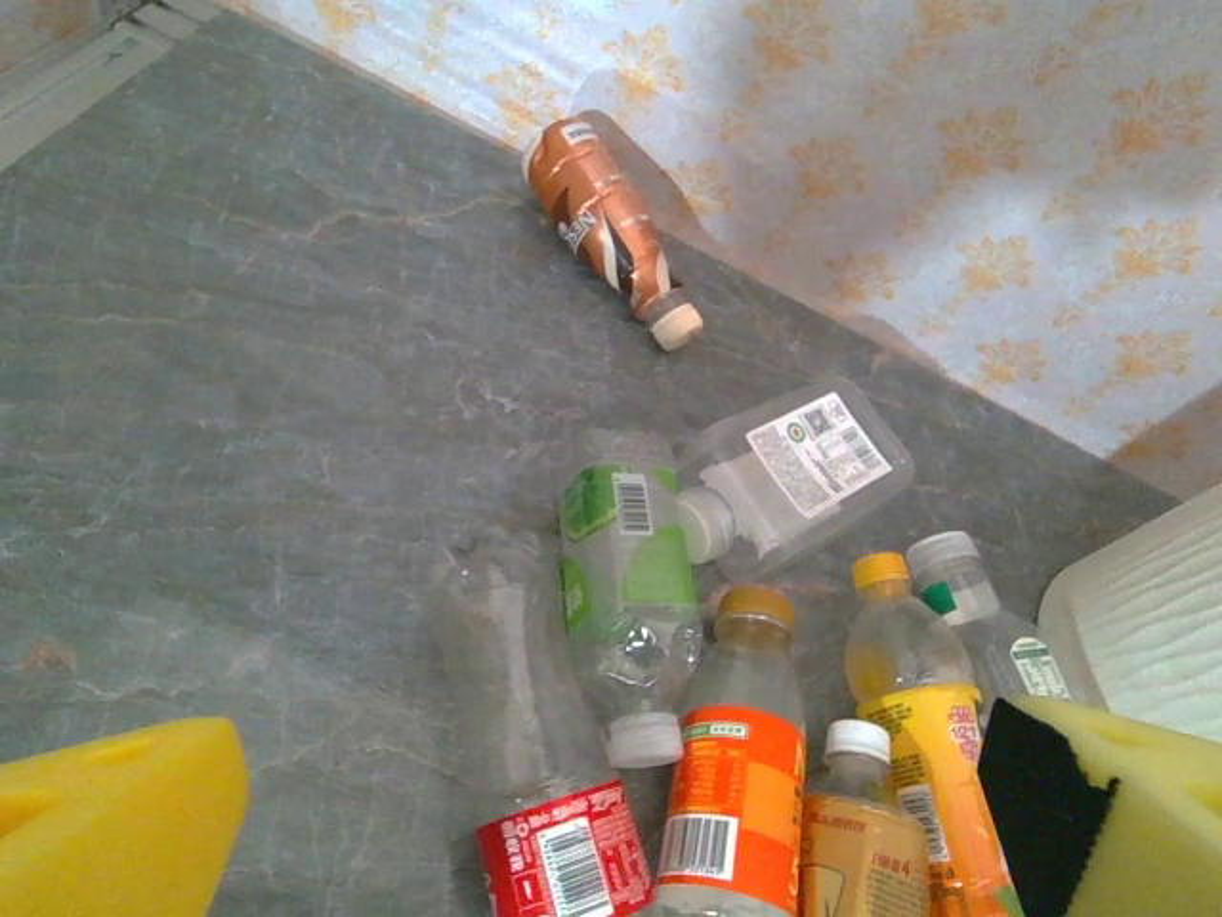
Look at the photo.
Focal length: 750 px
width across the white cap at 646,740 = 31 millimetres.
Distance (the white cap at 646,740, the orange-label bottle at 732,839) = 52 millimetres.
